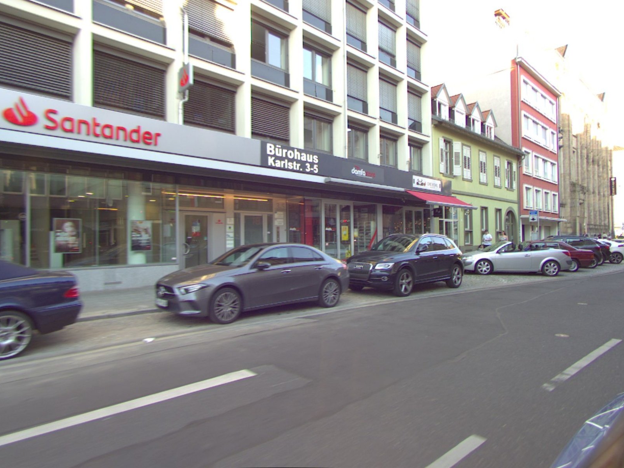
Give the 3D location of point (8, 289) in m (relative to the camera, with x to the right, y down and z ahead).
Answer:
(-4.01, 0.71, 4.87)

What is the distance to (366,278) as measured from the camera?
406 inches

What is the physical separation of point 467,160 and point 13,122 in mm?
24661

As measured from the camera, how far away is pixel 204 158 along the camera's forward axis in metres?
11.0

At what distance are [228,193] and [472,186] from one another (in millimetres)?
18513

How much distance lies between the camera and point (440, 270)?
11.7 metres

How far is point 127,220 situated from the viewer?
1099cm

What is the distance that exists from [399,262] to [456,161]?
16645mm

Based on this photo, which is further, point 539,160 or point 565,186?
point 565,186

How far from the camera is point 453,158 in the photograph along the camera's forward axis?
81.1ft

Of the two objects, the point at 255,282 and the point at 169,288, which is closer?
the point at 169,288

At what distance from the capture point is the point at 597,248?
711 inches

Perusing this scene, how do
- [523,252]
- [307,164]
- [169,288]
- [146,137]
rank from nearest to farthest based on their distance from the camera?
[169,288], [146,137], [307,164], [523,252]

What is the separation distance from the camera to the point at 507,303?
920 cm

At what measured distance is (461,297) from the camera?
10132mm

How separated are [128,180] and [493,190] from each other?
84.9 feet

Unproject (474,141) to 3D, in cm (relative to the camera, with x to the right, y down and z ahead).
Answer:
(1086, -599, 2681)

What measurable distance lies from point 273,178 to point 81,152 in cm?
645

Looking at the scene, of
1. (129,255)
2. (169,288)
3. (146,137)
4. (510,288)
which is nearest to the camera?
(169,288)

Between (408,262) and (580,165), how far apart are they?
46351mm

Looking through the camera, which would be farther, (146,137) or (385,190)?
(385,190)

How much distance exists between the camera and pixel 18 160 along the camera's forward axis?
8.67 meters

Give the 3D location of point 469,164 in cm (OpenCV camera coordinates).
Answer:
(1029, -438, 2618)
